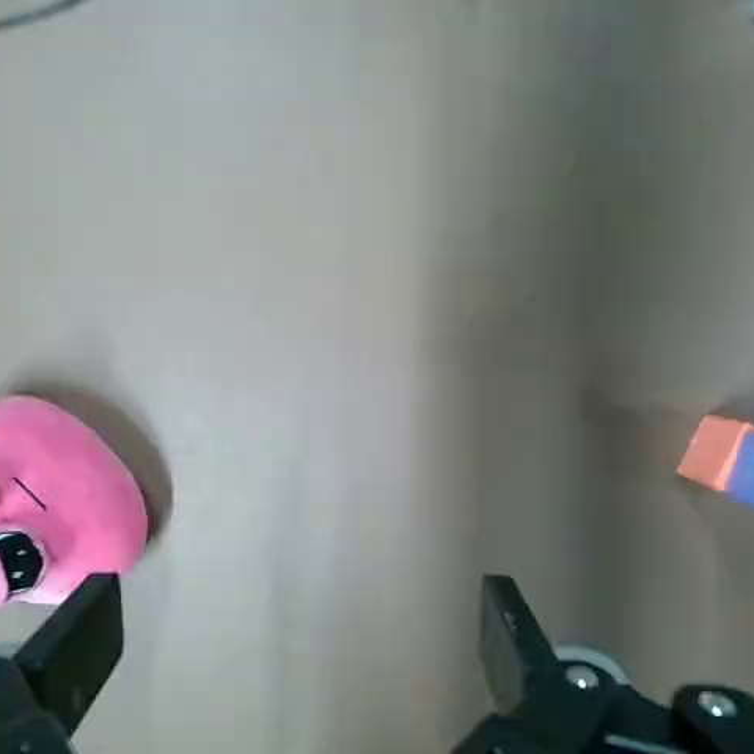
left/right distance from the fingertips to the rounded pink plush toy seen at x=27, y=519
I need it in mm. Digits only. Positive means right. -231
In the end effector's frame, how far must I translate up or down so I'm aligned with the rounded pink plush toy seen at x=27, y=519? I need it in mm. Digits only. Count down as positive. 88
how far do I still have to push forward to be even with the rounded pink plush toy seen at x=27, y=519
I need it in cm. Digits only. 29.0
